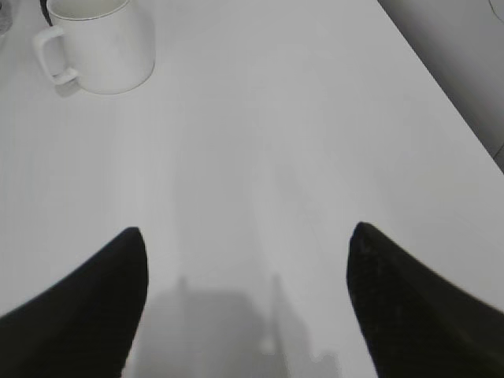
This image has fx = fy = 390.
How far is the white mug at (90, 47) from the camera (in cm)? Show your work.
Physical size ≈ 11.5 cm
Edges: (34, 47), (154, 47)
Size in the image = 154 − 34 = 120 px
Distance from the camera = focal length × physical size ÷ size in the image = 390 × 11.5 ÷ 120 = 37.4 cm
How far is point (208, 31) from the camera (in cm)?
46.1
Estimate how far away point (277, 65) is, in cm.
42.2
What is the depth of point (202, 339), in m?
0.260
